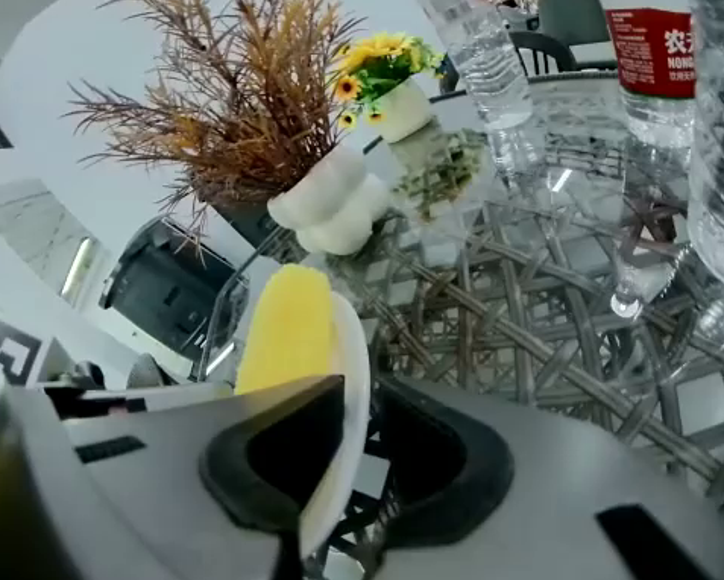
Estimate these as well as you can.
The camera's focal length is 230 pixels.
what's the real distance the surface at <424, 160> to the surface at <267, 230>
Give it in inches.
40.8
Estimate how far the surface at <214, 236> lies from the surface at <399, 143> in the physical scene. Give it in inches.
69.1
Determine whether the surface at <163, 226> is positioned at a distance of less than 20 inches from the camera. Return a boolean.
False
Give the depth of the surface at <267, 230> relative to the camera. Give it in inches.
43.9
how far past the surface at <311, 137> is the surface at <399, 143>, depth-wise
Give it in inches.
8.0
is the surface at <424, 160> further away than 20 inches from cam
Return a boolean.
False
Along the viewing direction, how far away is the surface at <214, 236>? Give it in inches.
62.6
